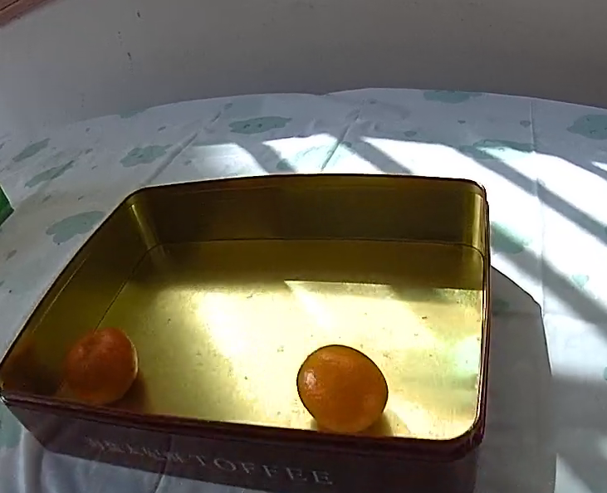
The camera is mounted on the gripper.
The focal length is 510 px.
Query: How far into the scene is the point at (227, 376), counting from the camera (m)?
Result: 0.259 meters.
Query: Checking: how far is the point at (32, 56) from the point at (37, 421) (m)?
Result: 0.872 meters.
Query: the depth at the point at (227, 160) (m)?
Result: 0.477 meters.
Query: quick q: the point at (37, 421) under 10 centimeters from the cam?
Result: No.
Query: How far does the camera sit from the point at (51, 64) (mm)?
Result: 841 millimeters.
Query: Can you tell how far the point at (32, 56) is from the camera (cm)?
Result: 84.4 centimeters.
